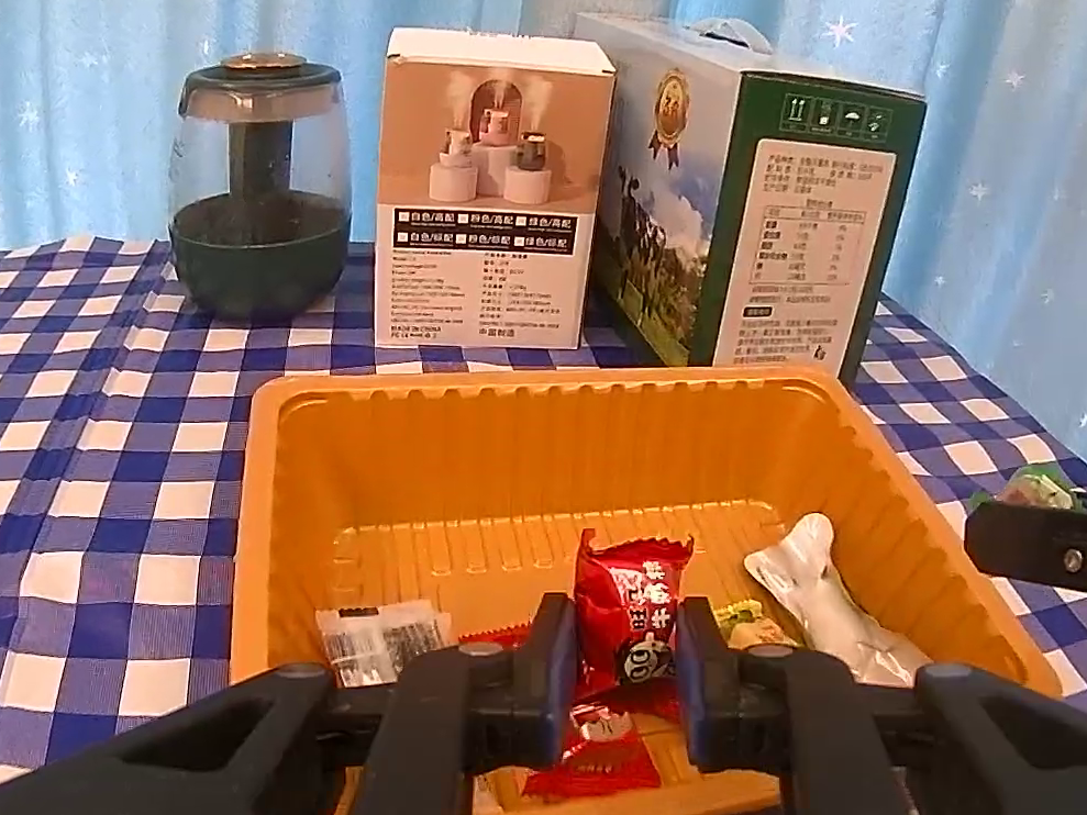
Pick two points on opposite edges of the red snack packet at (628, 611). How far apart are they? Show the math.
Real size: about 2.9 cm
Edges: (621, 686), (635, 540)
Size in the image = sqrt((635 - 621)^2 + (686 - 540)^2) = 147 px
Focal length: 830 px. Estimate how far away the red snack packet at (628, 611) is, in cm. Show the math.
Distance = focal length * real size / size in the image = 830 * 2.9 / 147 = 16.4 cm
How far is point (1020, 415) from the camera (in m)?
0.553
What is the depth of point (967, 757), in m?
0.073
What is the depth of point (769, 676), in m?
0.100
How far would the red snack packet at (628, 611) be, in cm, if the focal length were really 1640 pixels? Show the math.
Distance = focal length * real size / size in the image = 1640 * 2.9 / 147 = 32.4 cm
